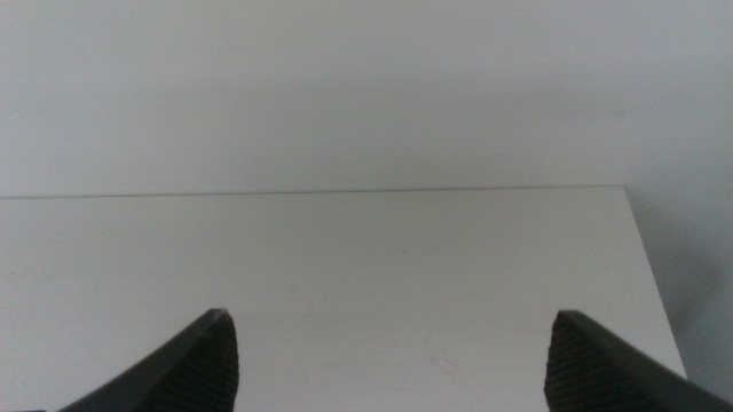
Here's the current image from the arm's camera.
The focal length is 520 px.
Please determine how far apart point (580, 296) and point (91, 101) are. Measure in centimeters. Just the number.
58.5
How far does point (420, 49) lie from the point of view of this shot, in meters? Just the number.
0.511
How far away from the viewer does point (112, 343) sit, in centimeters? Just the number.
54.6
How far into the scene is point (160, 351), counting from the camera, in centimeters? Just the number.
9.4
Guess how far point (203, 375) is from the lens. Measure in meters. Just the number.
0.097
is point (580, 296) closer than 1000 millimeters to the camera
yes
